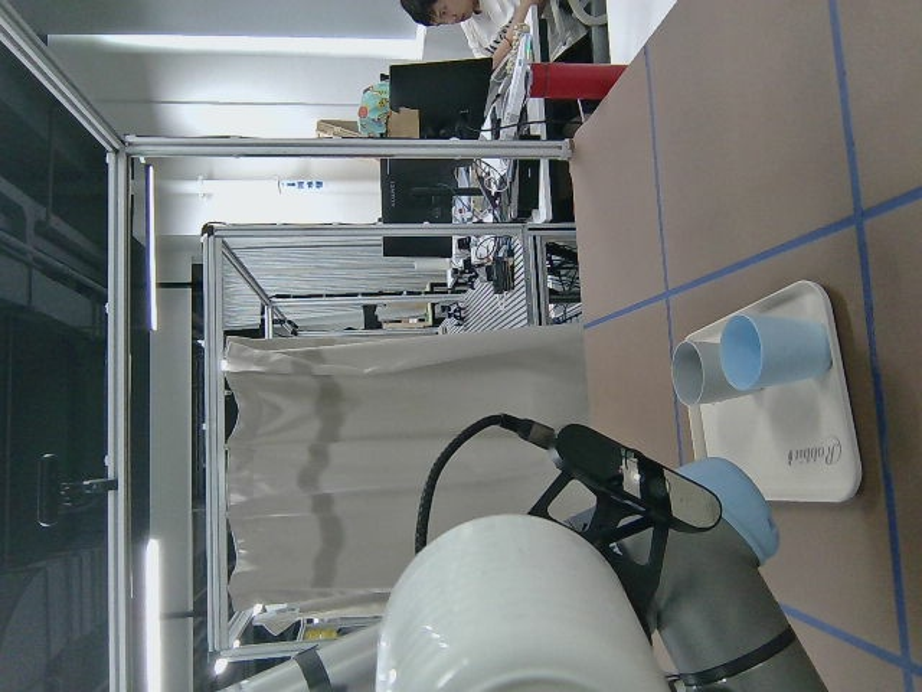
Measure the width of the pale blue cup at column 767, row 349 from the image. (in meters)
~0.068 m

